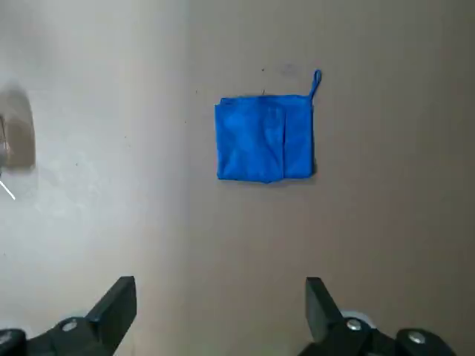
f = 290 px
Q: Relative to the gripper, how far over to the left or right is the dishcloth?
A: Right: 2.0 inches
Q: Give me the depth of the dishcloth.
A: Roughly 19.9 inches
